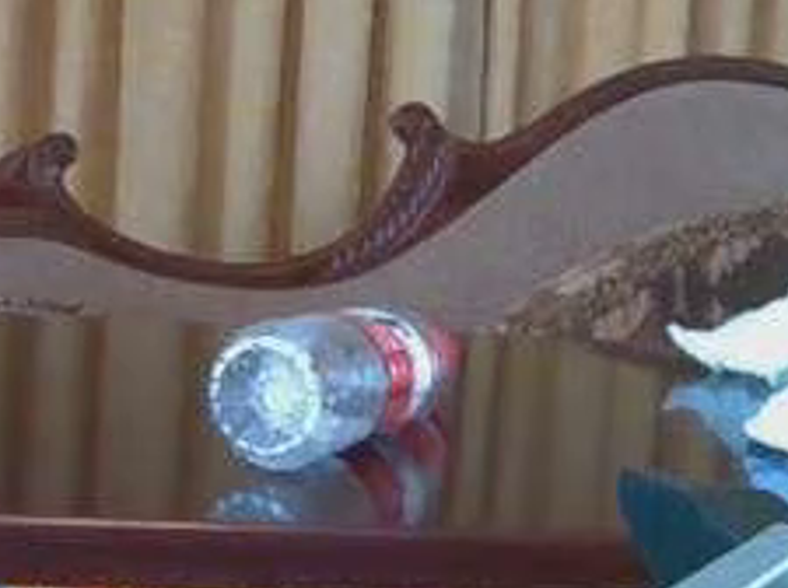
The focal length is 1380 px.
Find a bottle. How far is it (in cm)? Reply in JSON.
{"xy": [306, 386], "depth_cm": 57.4}
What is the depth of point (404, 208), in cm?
219.0
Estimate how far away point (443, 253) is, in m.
2.17
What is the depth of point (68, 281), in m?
2.07
